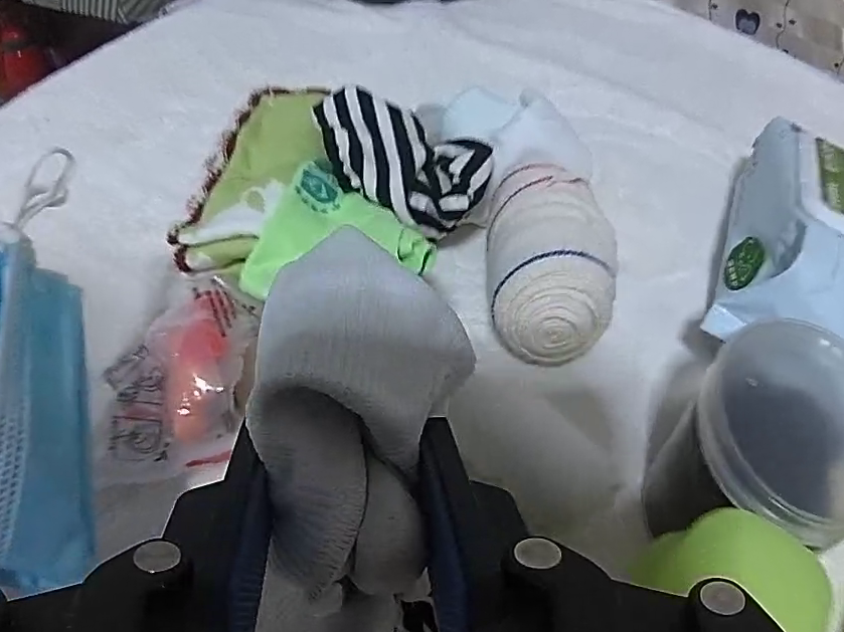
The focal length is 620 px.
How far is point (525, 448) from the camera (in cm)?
19.3
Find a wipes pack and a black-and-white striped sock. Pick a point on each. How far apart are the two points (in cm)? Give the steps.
Wipes pack: at (825, 245), depth ≈ 16.1 cm
Black-and-white striped sock: at (378, 145), depth ≈ 22.8 cm
Gap in the image plane ≈ 15.4 cm
Depth gap = 22.8 - 16.1 = 6.7 cm
Total distance = √(gap in the image plane² + depth gap²) = √(15.4² + 6.7²) = 16.8 cm
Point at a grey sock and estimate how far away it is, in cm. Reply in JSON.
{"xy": [361, 350], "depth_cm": 11.1}
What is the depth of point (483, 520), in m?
0.09
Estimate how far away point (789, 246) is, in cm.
17.2
